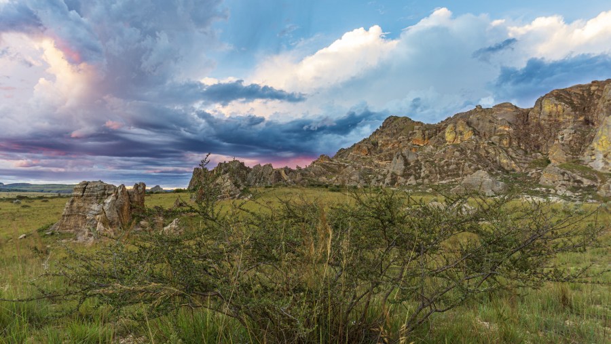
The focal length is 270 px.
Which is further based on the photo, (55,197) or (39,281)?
(55,197)

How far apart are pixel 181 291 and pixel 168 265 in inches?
25.1

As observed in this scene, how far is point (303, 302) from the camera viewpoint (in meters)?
2.23

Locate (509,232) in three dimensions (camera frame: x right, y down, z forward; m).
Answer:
(2.33, 0.69, 3.10)

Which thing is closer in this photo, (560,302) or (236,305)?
(236,305)

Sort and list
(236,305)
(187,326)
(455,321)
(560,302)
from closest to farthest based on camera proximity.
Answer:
(236,305)
(187,326)
(455,321)
(560,302)

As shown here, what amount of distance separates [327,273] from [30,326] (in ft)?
14.7

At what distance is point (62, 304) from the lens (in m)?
5.10

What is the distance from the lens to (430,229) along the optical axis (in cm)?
305

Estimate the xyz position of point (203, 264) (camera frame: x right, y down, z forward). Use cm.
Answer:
(-112, 102, 296)

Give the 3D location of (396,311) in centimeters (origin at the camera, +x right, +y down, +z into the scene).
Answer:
(129, 199, 386)

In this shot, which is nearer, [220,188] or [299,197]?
[220,188]

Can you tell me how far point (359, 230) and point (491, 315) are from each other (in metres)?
2.58

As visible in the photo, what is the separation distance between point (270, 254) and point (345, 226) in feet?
3.64

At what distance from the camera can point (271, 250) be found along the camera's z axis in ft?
9.78

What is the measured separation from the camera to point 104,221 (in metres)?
17.6

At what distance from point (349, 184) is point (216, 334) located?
2.47 meters

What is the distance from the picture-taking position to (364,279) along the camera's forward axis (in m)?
2.89

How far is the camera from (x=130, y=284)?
2.44 meters

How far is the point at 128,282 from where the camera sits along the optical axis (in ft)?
8.12

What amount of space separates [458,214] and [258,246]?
8.26 feet

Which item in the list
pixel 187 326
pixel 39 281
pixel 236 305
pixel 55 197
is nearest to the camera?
pixel 236 305

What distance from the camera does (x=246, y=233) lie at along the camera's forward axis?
116 inches
